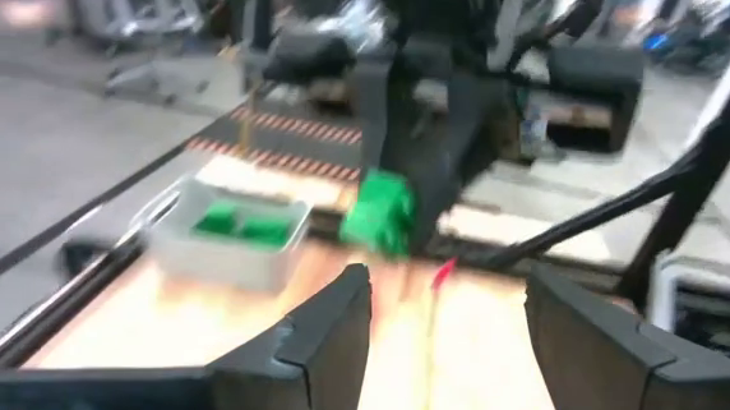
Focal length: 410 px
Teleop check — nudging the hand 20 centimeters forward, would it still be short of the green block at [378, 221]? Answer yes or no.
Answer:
no
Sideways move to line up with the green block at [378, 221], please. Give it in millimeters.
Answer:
left 24 millimeters
